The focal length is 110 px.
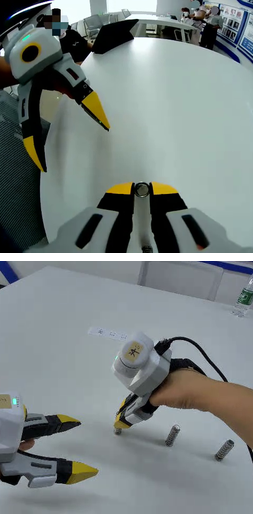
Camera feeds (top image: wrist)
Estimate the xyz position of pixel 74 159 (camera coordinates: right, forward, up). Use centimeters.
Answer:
(-9.0, 17.0, -5.5)

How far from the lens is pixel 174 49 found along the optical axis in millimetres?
348

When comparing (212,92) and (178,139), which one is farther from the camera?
(212,92)

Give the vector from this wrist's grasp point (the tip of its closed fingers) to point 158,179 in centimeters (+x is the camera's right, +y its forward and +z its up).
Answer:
(2.4, 2.2, -1.0)

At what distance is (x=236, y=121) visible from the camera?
17.1 centimetres

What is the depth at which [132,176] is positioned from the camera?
0.492 feet

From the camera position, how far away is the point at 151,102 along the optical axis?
0.696 feet

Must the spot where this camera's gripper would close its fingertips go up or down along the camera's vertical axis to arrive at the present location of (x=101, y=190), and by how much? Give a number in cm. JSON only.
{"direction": "down", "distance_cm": 2.8}

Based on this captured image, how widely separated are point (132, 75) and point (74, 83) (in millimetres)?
180

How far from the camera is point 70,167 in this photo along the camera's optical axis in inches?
6.46

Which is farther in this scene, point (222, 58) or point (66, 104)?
point (222, 58)

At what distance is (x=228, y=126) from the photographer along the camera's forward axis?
168 mm

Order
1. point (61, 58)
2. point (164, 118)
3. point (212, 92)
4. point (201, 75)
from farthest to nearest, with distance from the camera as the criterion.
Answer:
point (201, 75)
point (212, 92)
point (164, 118)
point (61, 58)

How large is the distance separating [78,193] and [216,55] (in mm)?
780

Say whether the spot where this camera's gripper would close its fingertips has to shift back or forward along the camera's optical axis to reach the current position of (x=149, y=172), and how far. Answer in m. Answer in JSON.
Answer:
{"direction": "forward", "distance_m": 0.028}

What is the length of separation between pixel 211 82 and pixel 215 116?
0.134 metres

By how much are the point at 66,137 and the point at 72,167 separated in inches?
2.41

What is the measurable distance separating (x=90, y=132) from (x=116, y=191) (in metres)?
0.131

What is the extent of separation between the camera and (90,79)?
10.75 inches

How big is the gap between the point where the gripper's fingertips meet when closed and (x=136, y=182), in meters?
0.029

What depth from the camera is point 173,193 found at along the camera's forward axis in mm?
71

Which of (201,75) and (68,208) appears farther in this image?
(201,75)

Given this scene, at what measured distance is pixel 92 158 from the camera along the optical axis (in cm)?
17.0

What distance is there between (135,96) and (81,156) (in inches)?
6.09

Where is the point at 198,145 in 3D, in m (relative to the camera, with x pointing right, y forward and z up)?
(0.124, 0.160, -0.032)

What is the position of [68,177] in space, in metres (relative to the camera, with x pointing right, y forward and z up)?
(-0.100, 0.156, -0.083)

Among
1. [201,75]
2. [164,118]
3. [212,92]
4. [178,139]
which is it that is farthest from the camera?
[201,75]
